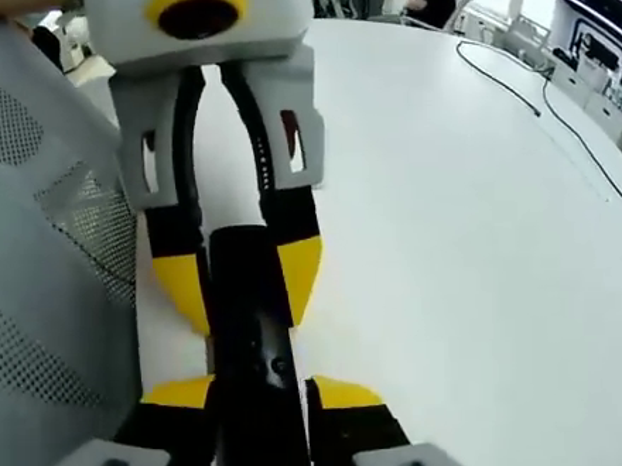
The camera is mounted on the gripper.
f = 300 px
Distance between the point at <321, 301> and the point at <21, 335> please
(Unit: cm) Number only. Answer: 19.8
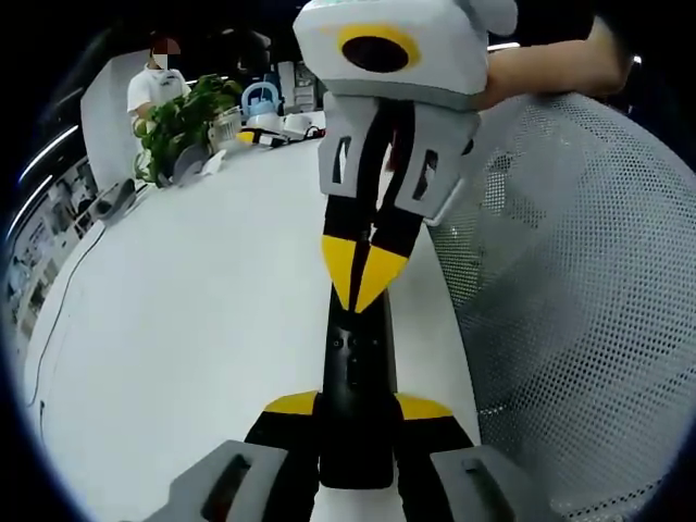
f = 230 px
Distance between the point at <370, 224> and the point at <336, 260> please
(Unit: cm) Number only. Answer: 2.7
